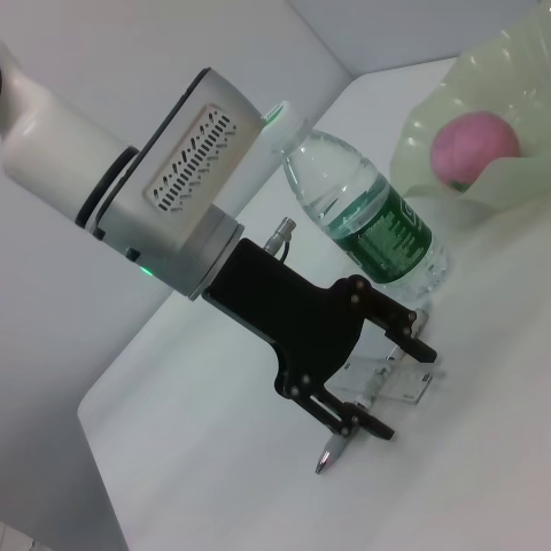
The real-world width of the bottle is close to 2 inches.
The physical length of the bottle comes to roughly 7 inches.
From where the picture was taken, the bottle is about 19 inches away.
